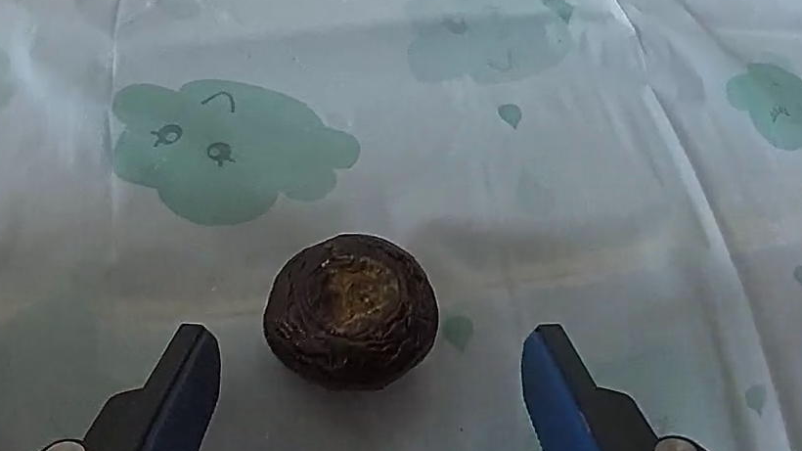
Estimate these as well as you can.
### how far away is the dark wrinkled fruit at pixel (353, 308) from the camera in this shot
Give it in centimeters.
Around 11.5 centimeters.

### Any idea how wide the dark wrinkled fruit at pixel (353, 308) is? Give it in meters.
About 0.035 meters, judging by the image.

